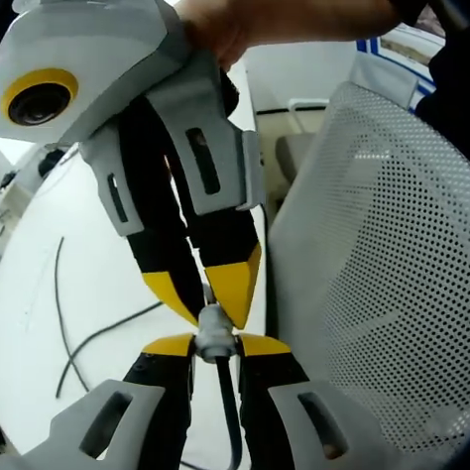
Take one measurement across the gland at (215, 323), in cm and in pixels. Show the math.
Real size ≈ 1.8 cm
Edges: (198, 323), (232, 323)
Apparent size = 232 − 198 = 34 px
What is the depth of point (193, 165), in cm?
7.1
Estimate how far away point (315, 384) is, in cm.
5.3
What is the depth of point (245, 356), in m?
0.080
